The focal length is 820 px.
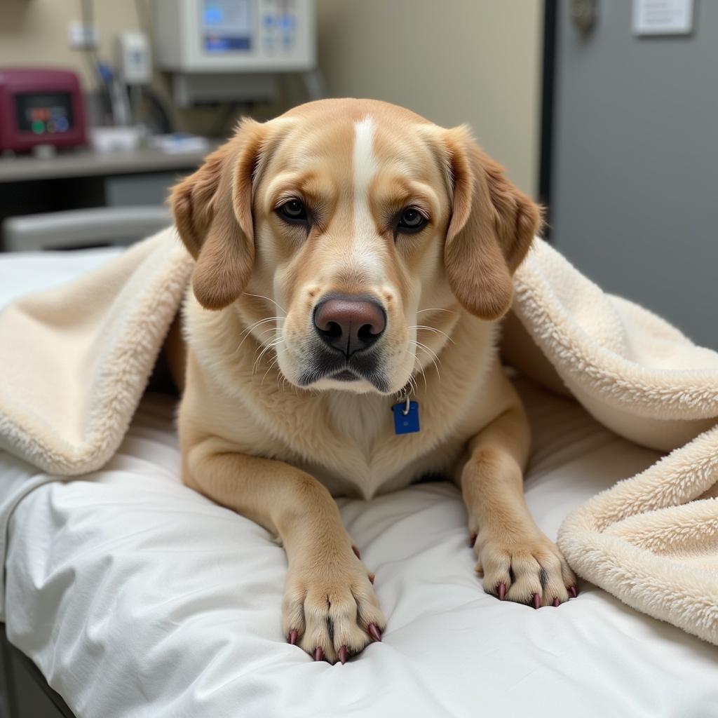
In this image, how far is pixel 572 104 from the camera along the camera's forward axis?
3109 millimetres

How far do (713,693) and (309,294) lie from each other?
1.98 ft

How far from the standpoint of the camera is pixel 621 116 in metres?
2.95

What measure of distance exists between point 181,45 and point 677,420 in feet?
10.6

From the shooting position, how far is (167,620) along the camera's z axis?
0.89 meters

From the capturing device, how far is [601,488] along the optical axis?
118cm

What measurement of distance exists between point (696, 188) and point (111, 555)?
242 cm

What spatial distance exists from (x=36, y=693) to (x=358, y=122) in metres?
0.92

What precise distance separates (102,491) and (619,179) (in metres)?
2.43

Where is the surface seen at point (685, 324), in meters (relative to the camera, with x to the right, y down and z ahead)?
(1.16, -0.12, 2.90)

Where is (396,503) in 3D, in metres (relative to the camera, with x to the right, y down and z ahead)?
(0.06, 0.21, 1.20)

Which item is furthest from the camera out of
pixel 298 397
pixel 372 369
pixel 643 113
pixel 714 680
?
pixel 643 113

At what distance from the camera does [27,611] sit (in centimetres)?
111

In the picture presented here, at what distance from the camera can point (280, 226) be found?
1116 millimetres

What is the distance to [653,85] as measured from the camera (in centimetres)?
282

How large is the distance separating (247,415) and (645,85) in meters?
2.25

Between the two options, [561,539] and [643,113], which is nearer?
[561,539]

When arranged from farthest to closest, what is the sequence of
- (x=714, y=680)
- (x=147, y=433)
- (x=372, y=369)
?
(x=147, y=433) → (x=372, y=369) → (x=714, y=680)

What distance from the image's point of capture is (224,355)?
1240 millimetres

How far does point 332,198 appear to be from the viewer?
1.07 m

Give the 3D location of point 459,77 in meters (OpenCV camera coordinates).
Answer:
(0.43, -1.20, 3.49)

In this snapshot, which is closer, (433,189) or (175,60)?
(433,189)

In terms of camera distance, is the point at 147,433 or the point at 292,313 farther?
the point at 147,433
